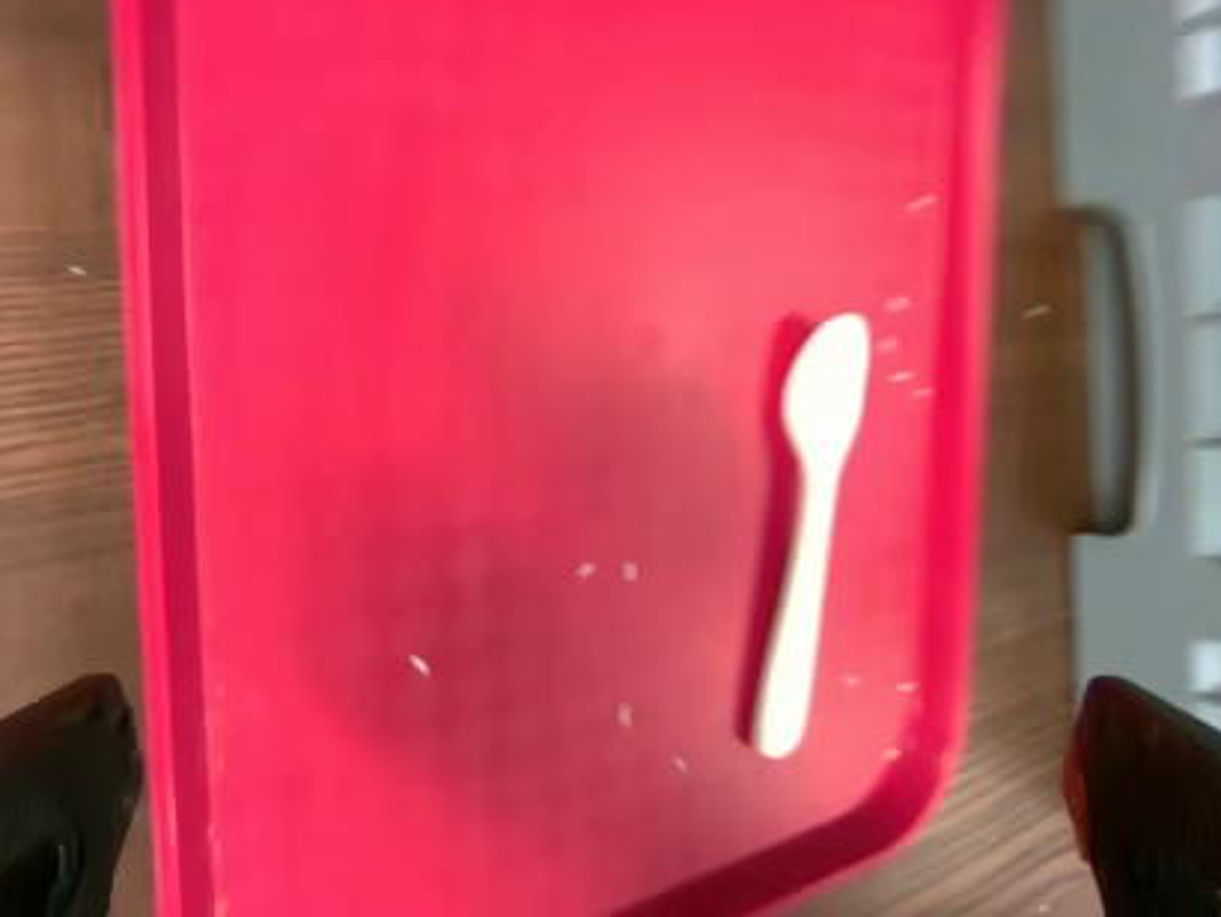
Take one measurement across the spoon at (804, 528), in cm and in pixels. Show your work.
True span ≈ 15.7 cm
Edge pixels: (772, 757), (835, 318)
Span in pixels = sqrt((835 - 772)^2 + (757 - 318)^2) = 443 px
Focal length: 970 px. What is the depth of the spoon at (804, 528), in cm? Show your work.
Distance = focal length * true span / span in pixels = 970 * 15.7 / 443 = 34.4 cm
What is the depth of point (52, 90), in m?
0.215
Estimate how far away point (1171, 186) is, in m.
0.383
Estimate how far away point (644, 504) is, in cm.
31.0
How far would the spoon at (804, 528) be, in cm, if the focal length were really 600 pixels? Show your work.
Distance = focal length * true span / span in pixels = 600 * 15.7 / 443 = 21.3 cm
